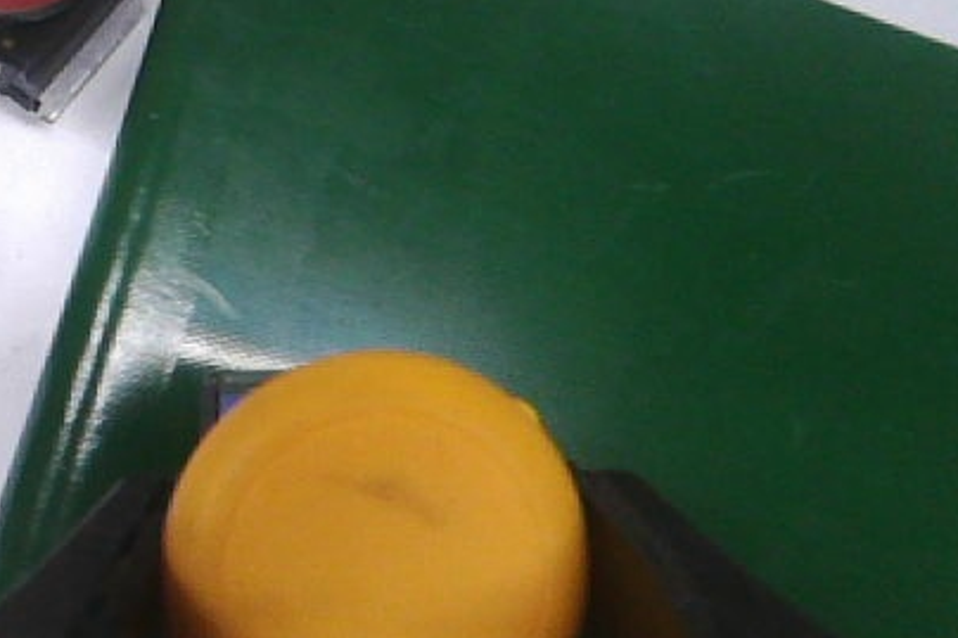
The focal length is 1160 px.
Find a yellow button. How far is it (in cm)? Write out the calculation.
Pixel: (375, 551)
Edges: (166, 587), (584, 552)
Size in the image = √((584 - 166)² + (587 - 552)²) = 419 px
Actual size ≈ 3.9 cm
Distance = focal length × actual size / size in the image = 1160 × 3.9 / 419 = 10.8 cm
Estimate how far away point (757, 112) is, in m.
0.211
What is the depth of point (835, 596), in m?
0.205
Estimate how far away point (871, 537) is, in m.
0.207
